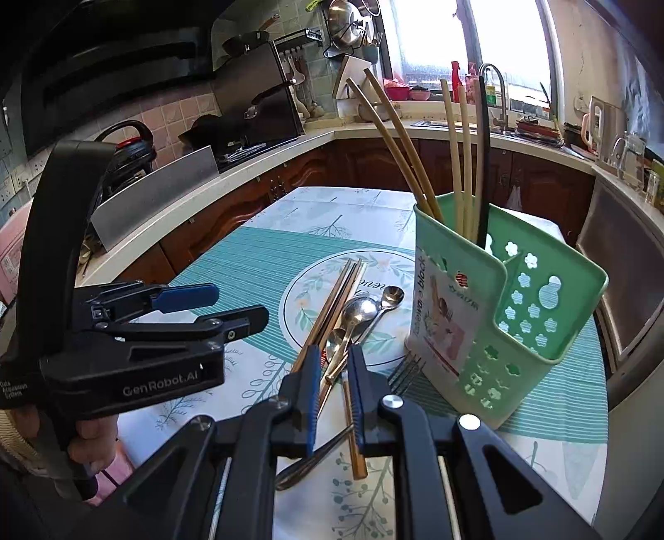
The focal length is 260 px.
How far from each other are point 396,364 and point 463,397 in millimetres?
72

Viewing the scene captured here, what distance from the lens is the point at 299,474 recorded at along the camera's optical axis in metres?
0.15

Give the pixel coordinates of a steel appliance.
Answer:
[627,283]

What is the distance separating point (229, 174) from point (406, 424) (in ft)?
2.00

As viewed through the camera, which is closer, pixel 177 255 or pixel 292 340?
pixel 292 340

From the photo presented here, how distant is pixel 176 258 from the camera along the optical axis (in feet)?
1.48

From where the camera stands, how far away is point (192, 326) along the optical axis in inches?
4.21

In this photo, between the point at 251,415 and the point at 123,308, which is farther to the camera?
the point at 123,308

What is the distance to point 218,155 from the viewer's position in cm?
71.4

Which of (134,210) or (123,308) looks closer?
(123,308)

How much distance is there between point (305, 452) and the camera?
6.6 cm

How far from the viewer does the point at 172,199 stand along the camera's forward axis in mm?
446

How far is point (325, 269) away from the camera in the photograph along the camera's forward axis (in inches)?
13.72

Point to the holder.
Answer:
[498,316]

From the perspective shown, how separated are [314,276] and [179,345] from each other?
0.858 feet

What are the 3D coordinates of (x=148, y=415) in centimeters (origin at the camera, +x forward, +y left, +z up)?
(19.4, 20.2, -14.1)

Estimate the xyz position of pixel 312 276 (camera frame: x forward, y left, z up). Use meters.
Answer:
(0.342, 0.028, 0.012)

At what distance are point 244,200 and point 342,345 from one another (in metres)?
0.49

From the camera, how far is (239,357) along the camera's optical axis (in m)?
0.25
